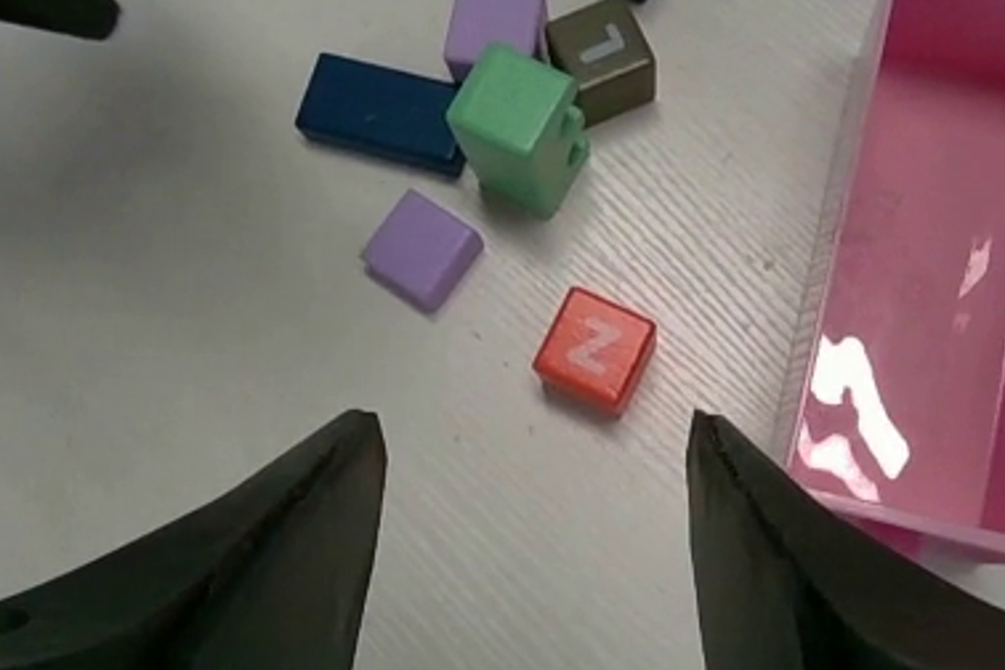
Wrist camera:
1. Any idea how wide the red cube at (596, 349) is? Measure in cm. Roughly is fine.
3 cm.
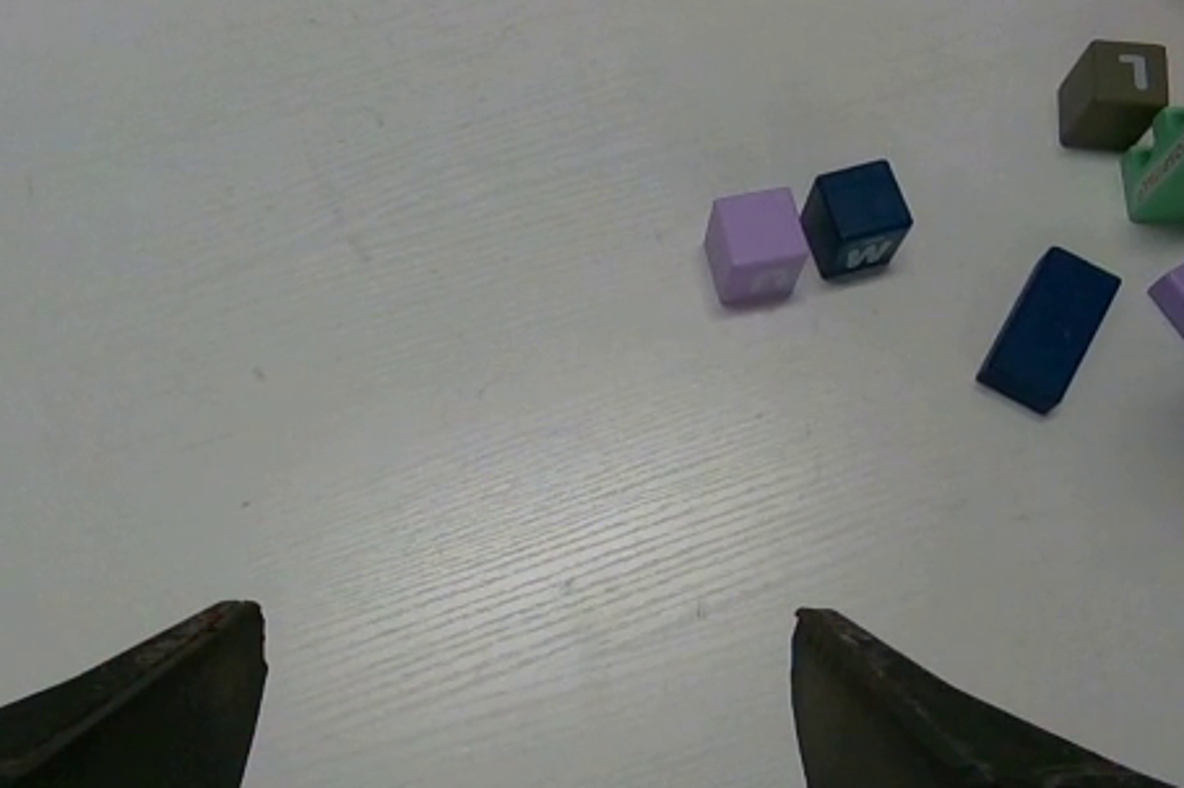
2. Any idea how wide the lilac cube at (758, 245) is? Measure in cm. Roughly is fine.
4 cm.
